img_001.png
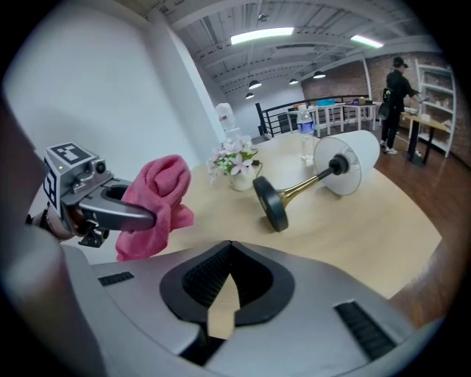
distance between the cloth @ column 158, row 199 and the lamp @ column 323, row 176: 33.0 centimeters.
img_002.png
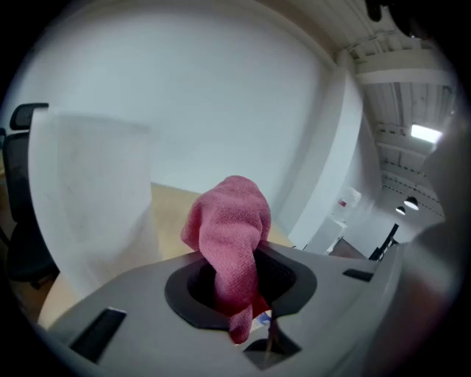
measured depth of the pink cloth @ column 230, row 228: 7.5 centimeters.
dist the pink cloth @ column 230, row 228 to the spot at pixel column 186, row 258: 4.0 centimeters.
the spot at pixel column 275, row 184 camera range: 104.3 centimeters.
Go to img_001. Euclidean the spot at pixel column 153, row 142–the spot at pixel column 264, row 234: 82.3 centimeters.
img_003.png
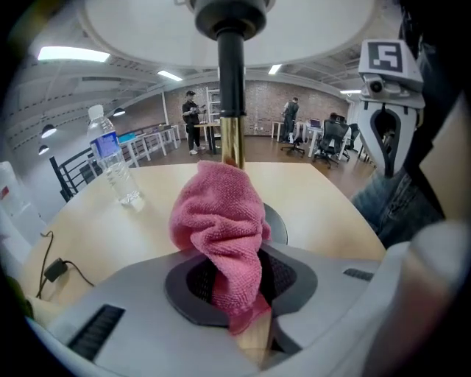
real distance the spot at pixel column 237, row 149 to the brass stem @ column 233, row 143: 0.5 centimeters.
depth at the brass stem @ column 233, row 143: 7.0 centimeters.
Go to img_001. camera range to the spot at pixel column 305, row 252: 17.9 centimeters.
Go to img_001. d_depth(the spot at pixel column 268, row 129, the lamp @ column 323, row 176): 360.6 centimeters.
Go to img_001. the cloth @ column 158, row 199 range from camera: 11.0 centimeters.
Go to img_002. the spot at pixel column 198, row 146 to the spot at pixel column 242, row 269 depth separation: 67.7 centimeters.
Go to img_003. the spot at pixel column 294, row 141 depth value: 247.3 centimeters.
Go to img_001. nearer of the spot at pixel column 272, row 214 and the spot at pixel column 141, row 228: The spot at pixel column 141, row 228.
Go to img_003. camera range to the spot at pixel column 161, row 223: 16.4 centimeters.
